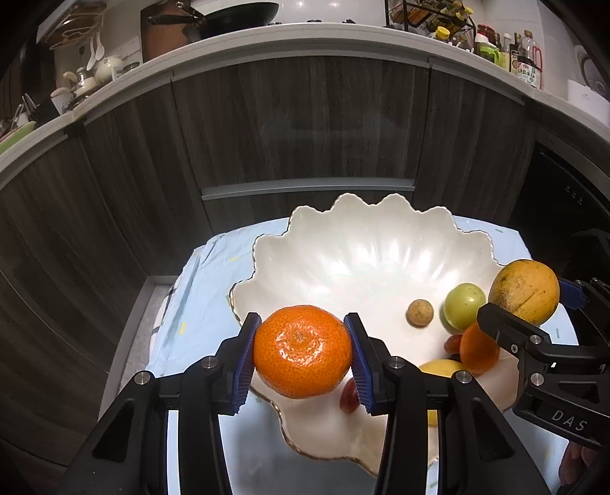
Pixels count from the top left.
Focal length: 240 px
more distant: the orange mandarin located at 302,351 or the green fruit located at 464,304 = The green fruit
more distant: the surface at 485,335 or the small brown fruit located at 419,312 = The small brown fruit located at 419,312
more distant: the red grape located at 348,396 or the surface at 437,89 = The surface at 437,89
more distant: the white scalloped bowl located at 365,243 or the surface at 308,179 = The surface at 308,179
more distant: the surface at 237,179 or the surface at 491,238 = The surface at 237,179
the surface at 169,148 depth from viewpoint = 47.7 cm
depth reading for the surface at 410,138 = 47.4 cm
